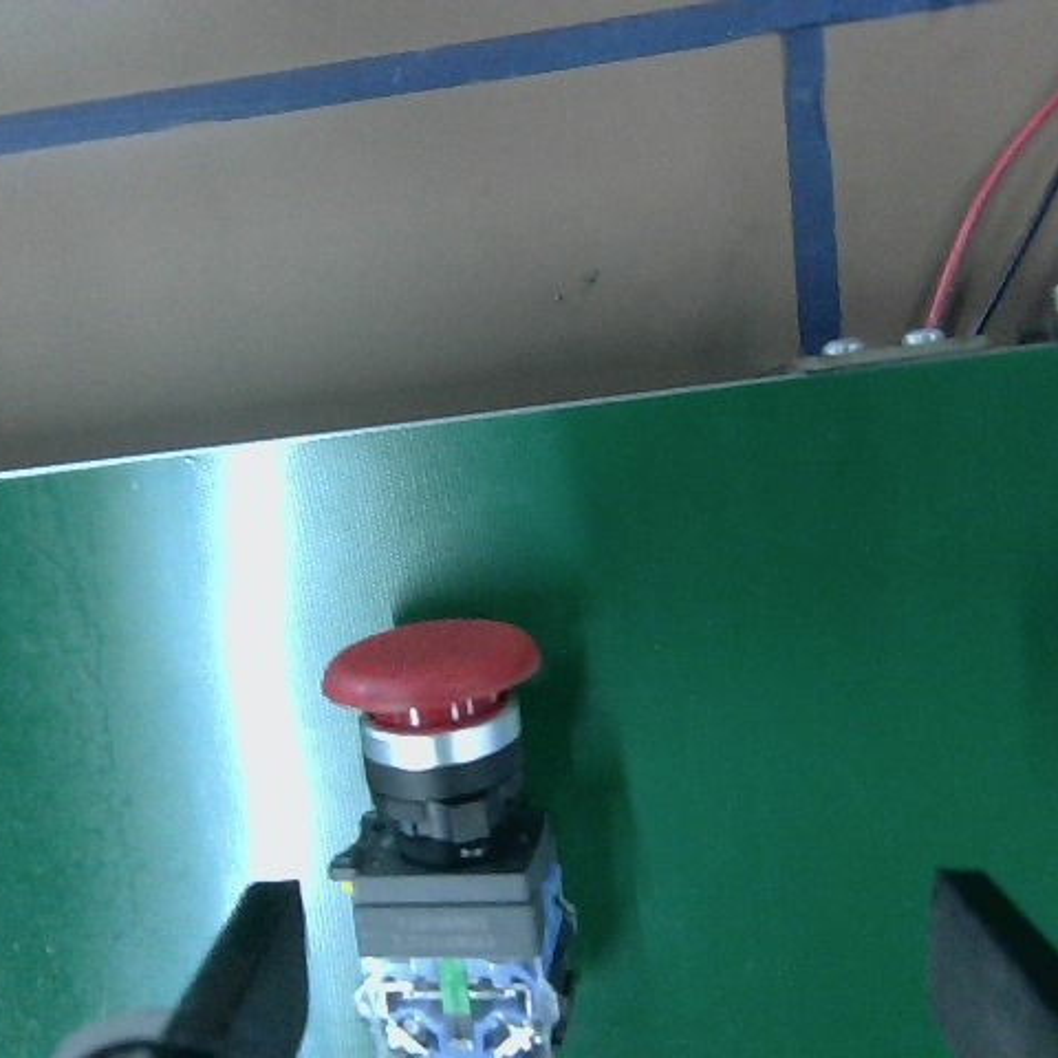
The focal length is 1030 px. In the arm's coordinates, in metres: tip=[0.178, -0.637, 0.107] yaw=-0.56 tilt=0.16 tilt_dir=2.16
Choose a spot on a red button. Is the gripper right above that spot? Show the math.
Red button: pixel (426, 677)
Where the gripper would land: (627, 808)
Offset right in the picture ≈ -0.033 m
Offset up in the picture ≈ 0.031 m
Picture right, in the arm's axes = (cos(yaw), sin(yaw)) = (cos(-0.56), sin(-0.56)) = (0.847, -0.531)
Picture up, in the arm's axes = (-sin(yaw), cos(yaw)) = (0.531, 0.847)
Move = offset right * picture right + offset up * picture up = -0.033 * (0.847, -0.531) + 0.031 * (0.531, 0.847) = (-0.011, 0.044) m
Target = tip + move = (0.178, -0.637) + (-0.011, 0.044) = (0.167, -0.593) m
Distance to move = sqrt((-0.011)^2 + 0.044^2) = 0.045 m
Lined up (within 0.02 m)? 0.045 >= 0.02, so no
